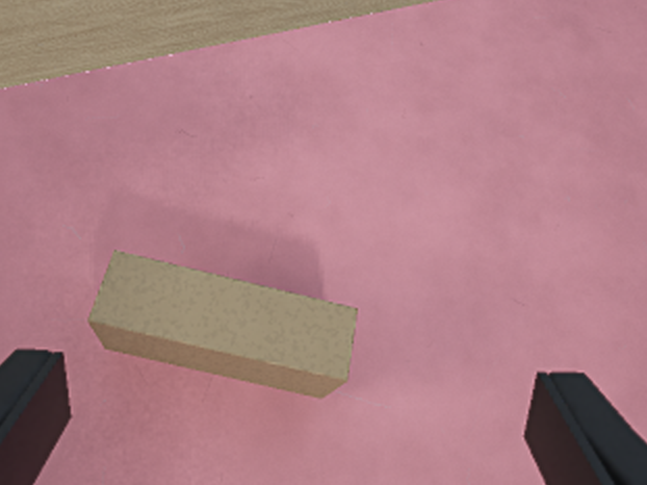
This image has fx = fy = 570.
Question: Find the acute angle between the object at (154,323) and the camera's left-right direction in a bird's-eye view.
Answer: 10°

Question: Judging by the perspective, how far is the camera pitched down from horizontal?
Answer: 65°

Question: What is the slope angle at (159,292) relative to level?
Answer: 0°

